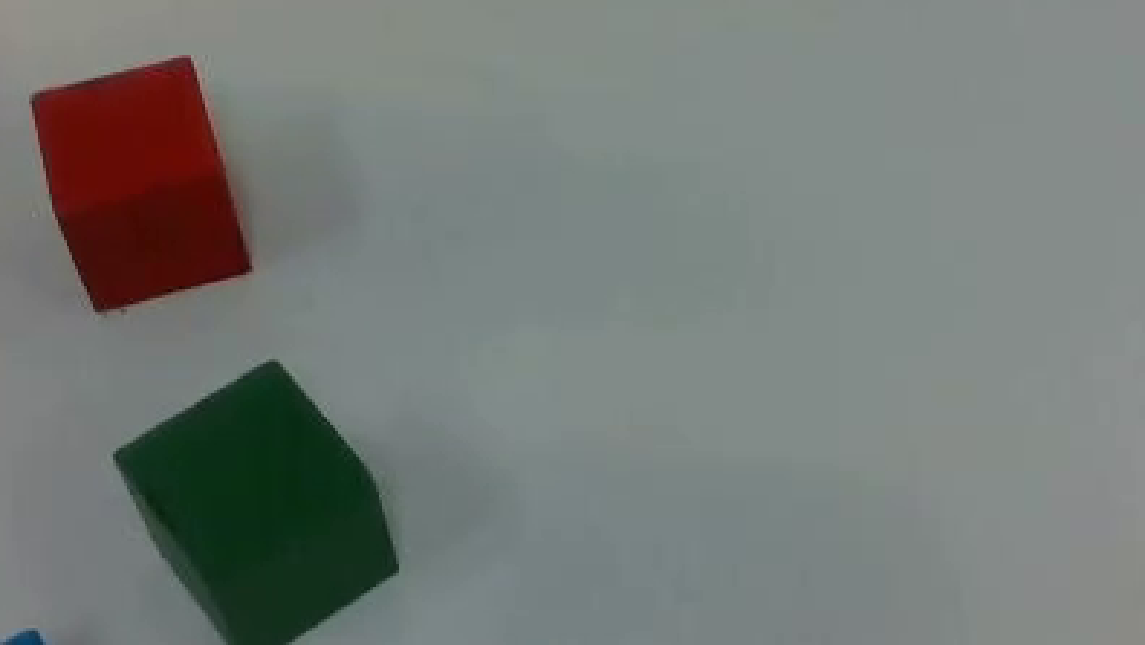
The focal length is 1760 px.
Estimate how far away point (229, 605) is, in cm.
43.7
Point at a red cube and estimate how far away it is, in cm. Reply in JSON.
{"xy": [140, 186], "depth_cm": 50.1}
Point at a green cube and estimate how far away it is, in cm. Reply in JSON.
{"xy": [255, 501], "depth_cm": 43.6}
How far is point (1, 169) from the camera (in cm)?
57.3
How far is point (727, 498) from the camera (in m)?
0.488
